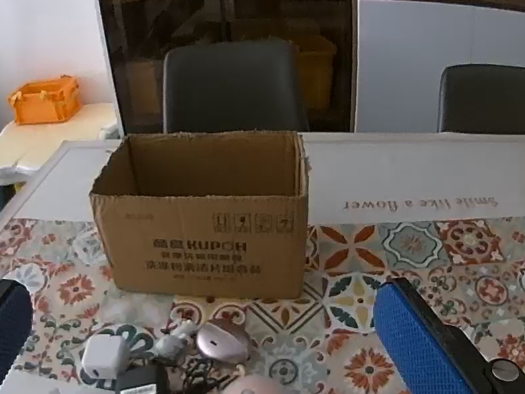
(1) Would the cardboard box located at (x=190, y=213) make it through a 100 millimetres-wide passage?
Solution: No.
